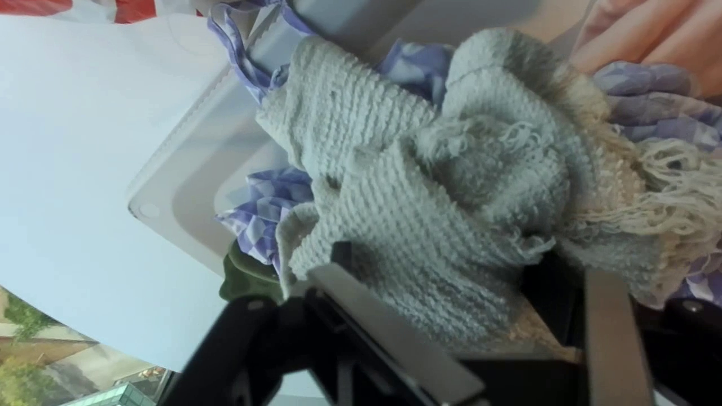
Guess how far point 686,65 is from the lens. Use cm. Somewhere near 18.1 cm.
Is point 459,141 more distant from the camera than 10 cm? Yep.
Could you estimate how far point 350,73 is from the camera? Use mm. 168 mm from the camera.
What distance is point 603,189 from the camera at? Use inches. I'd estimate 5.2 in.
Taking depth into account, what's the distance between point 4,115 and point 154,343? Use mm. It's about 401 mm.
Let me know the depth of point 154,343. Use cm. That's 67.3 cm.
